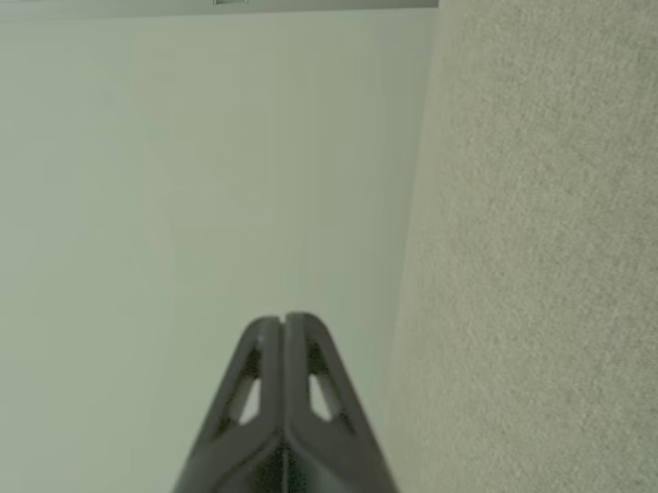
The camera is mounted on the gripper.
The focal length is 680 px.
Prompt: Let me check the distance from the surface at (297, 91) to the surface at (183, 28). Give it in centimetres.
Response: roughly 13.9 cm

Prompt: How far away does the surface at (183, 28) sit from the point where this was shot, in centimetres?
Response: That's 70.4 cm.

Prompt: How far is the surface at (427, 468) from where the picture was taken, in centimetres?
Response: 44.8 cm from the camera.

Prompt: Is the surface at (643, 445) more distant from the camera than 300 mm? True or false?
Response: false

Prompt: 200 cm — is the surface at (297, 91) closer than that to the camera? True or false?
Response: true

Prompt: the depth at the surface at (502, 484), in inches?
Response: I'd estimate 12.7 in.

